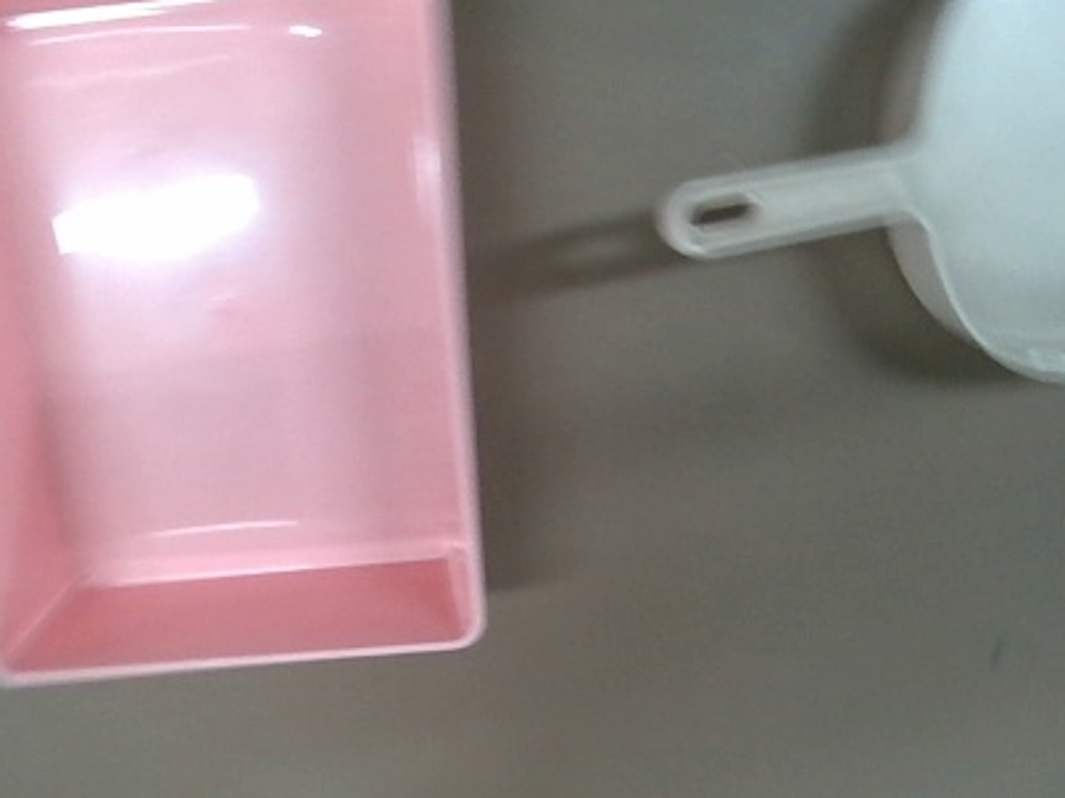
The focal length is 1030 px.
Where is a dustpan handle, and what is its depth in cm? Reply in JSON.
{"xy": [847, 193], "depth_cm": 47.7}
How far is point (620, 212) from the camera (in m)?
0.526
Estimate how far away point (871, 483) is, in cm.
56.7
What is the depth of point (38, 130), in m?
0.512
